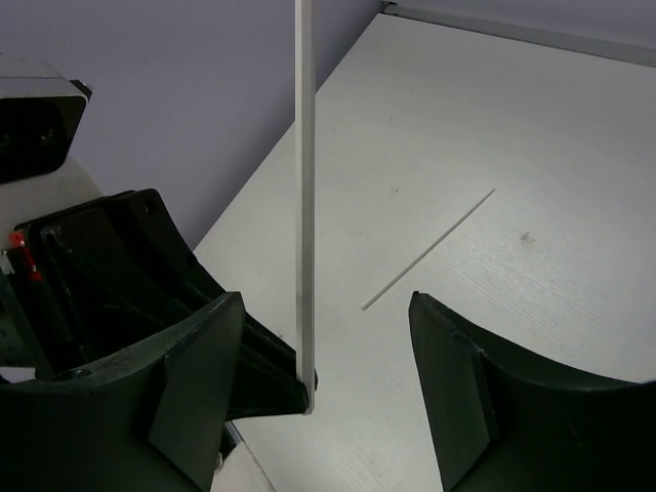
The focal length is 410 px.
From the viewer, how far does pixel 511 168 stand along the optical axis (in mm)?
518

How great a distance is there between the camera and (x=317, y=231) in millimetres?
638

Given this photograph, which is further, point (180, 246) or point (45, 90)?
point (180, 246)

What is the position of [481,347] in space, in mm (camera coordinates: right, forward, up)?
(35, 90, -23)

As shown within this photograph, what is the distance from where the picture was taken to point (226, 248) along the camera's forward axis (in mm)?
730

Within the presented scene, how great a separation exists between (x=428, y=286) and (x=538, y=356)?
1.437 feet

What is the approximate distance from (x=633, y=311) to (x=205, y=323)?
449 millimetres

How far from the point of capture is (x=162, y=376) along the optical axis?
78 mm

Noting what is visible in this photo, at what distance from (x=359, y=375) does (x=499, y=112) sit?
0.406 m

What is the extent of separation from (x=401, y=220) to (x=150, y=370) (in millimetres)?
516

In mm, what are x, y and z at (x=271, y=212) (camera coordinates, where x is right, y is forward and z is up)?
(-93, 707, 55)

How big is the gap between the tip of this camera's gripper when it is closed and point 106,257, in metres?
0.089

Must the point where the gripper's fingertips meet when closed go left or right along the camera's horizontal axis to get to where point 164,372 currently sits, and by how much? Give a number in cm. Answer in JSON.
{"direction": "left", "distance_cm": 3.2}

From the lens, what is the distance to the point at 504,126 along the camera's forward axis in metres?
0.546

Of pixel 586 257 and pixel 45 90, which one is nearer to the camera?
pixel 45 90

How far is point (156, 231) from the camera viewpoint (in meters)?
0.184

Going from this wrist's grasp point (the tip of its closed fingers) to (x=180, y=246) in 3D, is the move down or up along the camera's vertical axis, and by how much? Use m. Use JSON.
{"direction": "up", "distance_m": 0.020}

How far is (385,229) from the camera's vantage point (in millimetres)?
577

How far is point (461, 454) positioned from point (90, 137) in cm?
67.9

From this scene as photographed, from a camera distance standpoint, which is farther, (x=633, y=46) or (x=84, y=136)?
(x=84, y=136)

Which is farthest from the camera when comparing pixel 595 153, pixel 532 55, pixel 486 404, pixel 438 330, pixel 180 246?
pixel 532 55

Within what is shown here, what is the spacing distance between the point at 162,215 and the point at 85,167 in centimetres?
53.6

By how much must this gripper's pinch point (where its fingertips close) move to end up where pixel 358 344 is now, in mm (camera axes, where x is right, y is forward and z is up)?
(44, 382, -111)

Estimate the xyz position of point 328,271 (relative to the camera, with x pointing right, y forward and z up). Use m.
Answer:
(0.006, 0.598, -0.040)

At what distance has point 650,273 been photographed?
0.402 m

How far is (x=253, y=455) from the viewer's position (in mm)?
545

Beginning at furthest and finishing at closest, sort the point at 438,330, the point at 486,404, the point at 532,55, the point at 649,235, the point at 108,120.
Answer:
1. the point at 108,120
2. the point at 532,55
3. the point at 649,235
4. the point at 438,330
5. the point at 486,404
